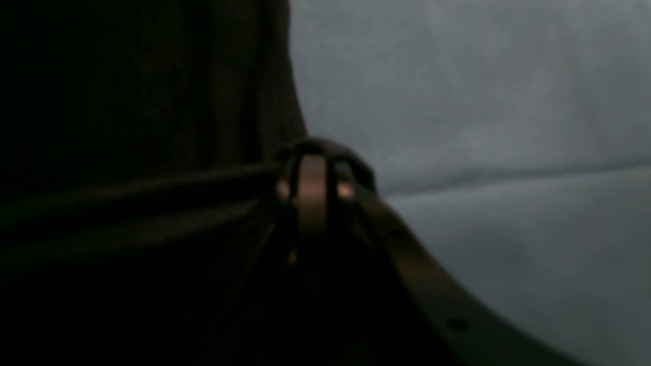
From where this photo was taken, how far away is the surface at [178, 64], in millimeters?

It's 192 mm away.

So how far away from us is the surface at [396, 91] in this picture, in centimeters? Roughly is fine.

20 cm.

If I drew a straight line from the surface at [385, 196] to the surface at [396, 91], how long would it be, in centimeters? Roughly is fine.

6 cm or so.

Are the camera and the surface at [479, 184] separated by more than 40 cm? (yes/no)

No

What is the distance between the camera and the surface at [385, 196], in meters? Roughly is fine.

Around 0.19 m.

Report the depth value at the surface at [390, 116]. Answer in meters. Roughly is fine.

I'd say 0.20 m.

